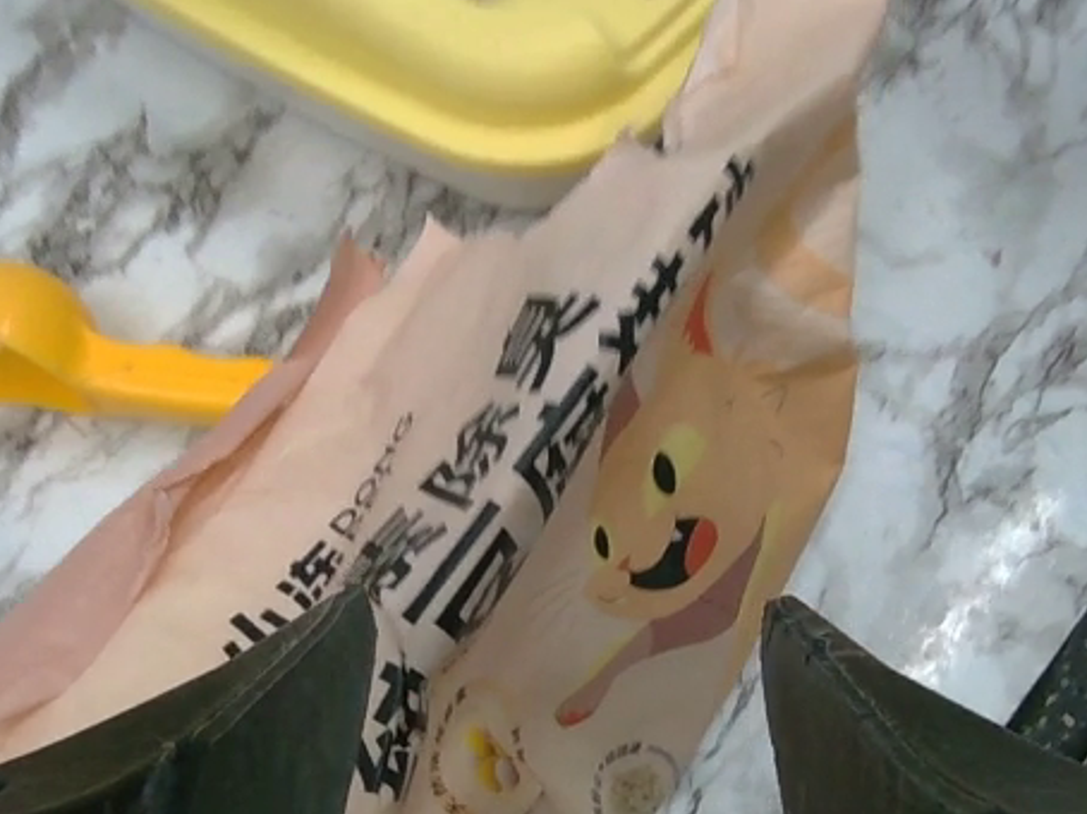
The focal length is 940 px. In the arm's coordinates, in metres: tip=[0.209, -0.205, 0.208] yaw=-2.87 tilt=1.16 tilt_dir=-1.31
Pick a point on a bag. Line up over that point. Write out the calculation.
Bag: at (563, 439)
Spot straight below the gripper: (574, 675)
Gap right in the image ≈ -0.001 m
Gap up in the image ≈ 0.036 m
Image right, in the arm's axes = (cos(yaw), sin(yaw)) = (cos(-2.87), sin(-2.87)) = (-0.963, -0.268)
Image up, in the arm's axes = (-sin(yaw), cos(yaw)) = (0.268, -0.963)
Move = gap right × image right + gap up × image up = -0.001 × (-0.963, -0.268) + 0.036 × (0.268, -0.963) = (0.011, -0.034) m
Goal = tip + move = (0.209, -0.205) + (0.011, -0.034) = (0.220, -0.239) m
Length of the move = √(0.011² + (-0.034)²) = 0.036 m
Lined up before the move (within 0.02 m)? 0.036 ≥ 0.02, so no
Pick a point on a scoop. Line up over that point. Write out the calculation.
Scoop: at (1, 331)
Spot straight below the gripper: (574, 675)
Gap right in the image ≈ -0.192 m
Gap up in the image ≈ 0.117 m
Image right, in the arm's axes = (cos(yaw), sin(yaw)) = (cos(-2.87), sin(-2.87)) = (-0.963, -0.268)
Image up, in the arm's axes = (-sin(yaw), cos(yaw)) = (0.268, -0.963)
Move = gap right × image right + gap up × image up = -0.192 × (-0.963, -0.268) + 0.117 × (0.268, -0.963) = (0.216, -0.061) m
Goal = tip + move = (0.209, -0.205) + (0.216, -0.061) = (0.425, -0.266) m
Length of the move = √(0.216² + (-0.061)²) = 0.224 m
Lined up before the move (within 0.02 m)? 0.224 ≥ 0.02, so no
